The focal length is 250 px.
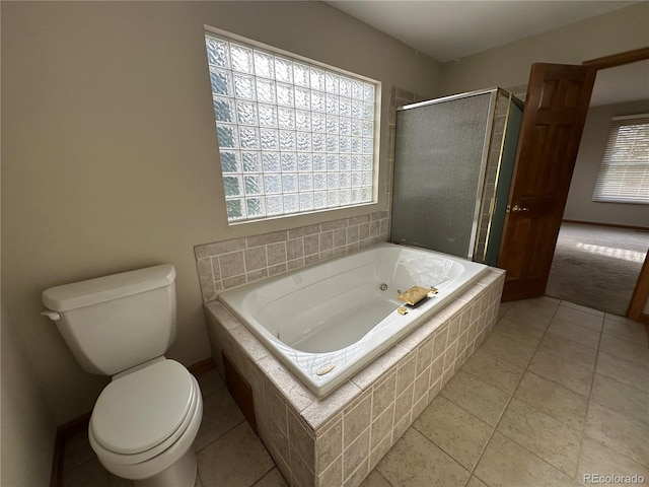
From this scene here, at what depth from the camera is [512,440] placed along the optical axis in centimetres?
120

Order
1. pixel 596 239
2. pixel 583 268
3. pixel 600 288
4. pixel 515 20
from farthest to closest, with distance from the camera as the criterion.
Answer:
pixel 596 239 → pixel 583 268 → pixel 600 288 → pixel 515 20

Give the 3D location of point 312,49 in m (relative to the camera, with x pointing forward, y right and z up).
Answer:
(1.67, -0.08, 1.27)

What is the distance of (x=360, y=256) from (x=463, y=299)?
887 mm

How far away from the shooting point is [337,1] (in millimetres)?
1647

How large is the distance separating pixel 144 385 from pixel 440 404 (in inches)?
56.8

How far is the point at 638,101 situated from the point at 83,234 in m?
8.21

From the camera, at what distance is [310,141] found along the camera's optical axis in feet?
6.14

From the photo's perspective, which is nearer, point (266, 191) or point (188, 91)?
point (188, 91)

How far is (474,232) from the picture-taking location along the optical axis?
200 centimetres

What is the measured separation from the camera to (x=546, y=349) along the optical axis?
5.90ft

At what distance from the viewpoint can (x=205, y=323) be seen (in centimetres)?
158

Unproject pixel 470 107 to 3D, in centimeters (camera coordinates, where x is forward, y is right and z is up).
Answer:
(186, 106, 99)

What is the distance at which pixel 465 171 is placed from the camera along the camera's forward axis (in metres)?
1.97

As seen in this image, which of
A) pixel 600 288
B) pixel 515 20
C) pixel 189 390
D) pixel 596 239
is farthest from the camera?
pixel 596 239

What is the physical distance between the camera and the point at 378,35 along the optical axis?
2023mm

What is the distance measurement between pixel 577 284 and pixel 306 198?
3089 mm

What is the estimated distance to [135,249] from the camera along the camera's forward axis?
50.1 inches

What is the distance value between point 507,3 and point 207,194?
7.69 ft

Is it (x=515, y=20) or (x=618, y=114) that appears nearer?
(x=515, y=20)

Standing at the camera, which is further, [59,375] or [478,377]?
[478,377]

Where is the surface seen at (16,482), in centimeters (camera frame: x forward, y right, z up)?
(78, -94, -73)

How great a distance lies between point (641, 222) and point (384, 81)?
657 cm
